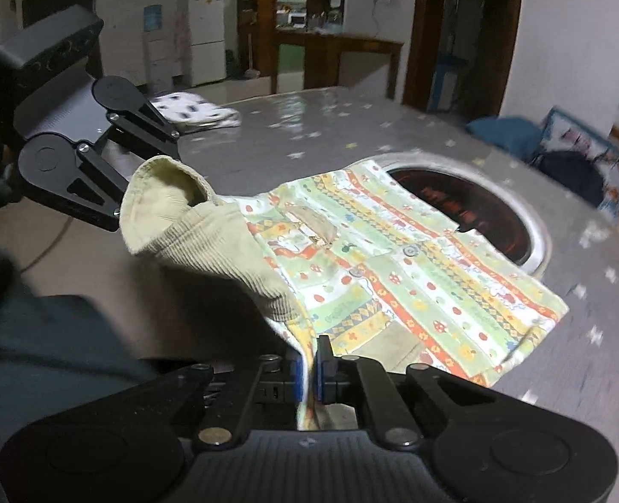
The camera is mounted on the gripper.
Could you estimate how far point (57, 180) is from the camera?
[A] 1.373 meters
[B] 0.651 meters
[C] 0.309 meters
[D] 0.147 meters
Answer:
D
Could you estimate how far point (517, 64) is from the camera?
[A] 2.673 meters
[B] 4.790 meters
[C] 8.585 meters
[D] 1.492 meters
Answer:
D
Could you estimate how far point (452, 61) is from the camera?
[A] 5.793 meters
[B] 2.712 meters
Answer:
B
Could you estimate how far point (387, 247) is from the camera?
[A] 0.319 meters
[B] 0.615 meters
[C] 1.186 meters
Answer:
A
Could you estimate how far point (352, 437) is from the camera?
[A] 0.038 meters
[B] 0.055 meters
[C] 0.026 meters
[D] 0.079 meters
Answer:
B
